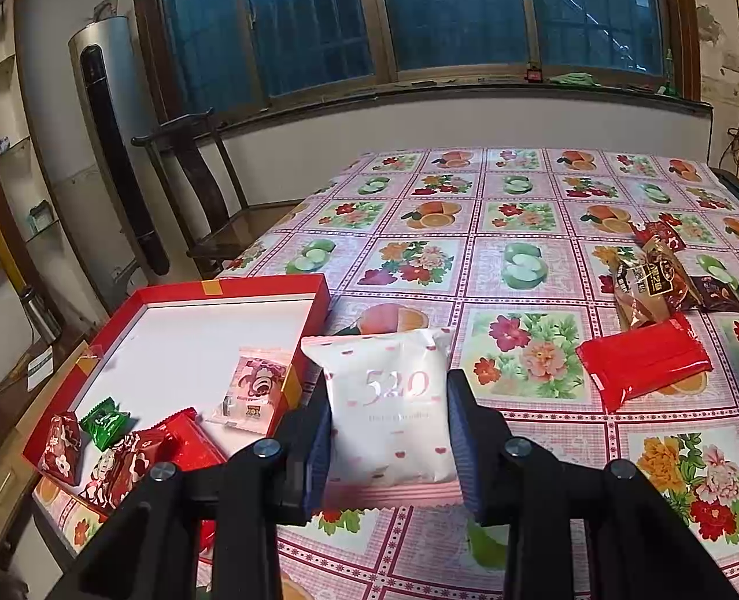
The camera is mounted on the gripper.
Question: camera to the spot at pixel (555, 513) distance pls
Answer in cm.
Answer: Estimated at 5.2 cm.

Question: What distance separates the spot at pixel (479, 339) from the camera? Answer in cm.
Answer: About 27.4 cm from the camera.

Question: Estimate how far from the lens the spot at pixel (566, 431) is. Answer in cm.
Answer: That's 19.1 cm.

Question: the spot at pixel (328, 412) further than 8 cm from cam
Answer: Yep

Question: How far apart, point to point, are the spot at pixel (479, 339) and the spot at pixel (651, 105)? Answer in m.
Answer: Looks like 1.380 m.

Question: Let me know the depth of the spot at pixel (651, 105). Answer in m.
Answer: It's roughly 0.874 m from the lens.

